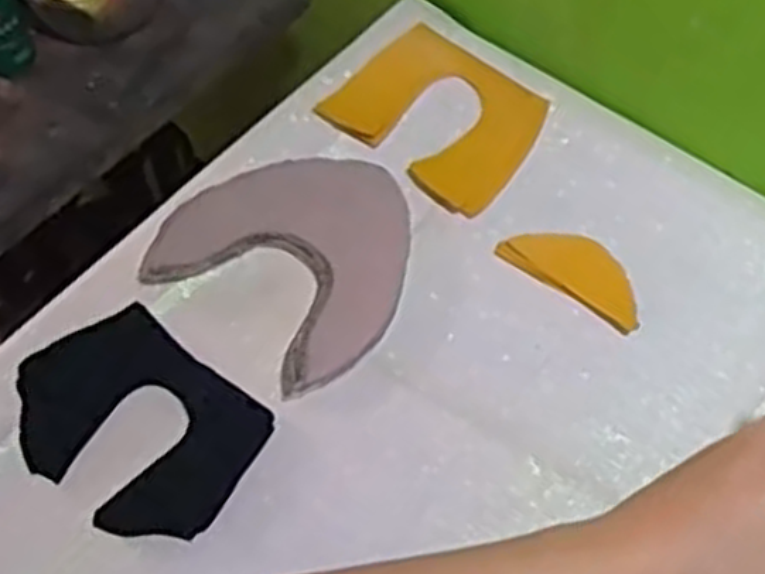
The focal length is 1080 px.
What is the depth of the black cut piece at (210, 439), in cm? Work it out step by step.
Opposite edges: (25, 358), (218, 515)
Actual span ≈ 16.2 cm
Apparent span = √((218 - 25)² + (515 - 358)²) = 249 px
Depth = focal length × actual span / apparent span = 1080 × 16.2 / 249 = 70.3 cm
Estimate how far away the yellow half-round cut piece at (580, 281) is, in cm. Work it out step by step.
Opposite edges: (501, 241), (638, 327)
Actual span ≈ 11.5 cm
Apparent span = √((638 - 501)² + (327 - 241)²) = 162 px
Depth = focal length × actual span / apparent span = 1080 × 11.5 / 162 = 76.7 cm
